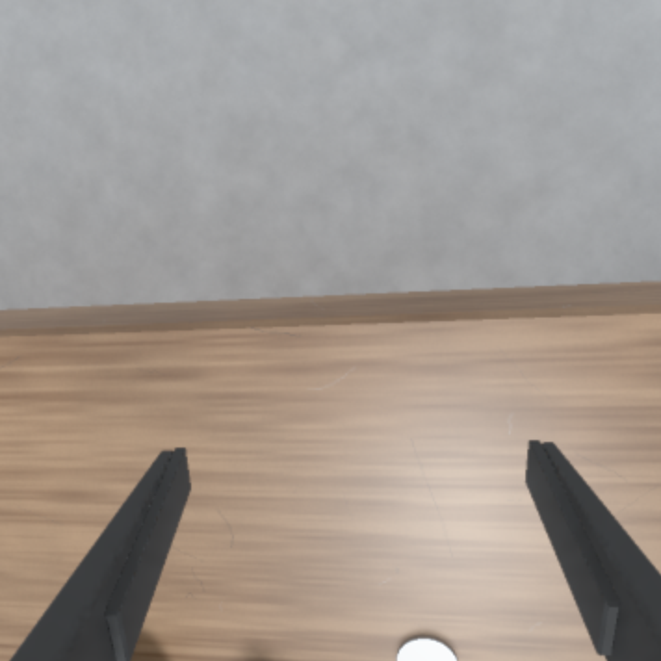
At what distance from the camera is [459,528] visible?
0.626 feet

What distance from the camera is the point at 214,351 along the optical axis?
0.611 ft

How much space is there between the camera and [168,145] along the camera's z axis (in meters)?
1.04

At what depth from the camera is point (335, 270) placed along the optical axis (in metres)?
1.06

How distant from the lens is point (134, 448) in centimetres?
20.2

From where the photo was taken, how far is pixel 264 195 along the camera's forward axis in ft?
3.42

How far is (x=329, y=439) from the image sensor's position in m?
0.19

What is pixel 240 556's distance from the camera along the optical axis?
20.8cm

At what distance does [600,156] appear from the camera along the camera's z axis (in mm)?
929
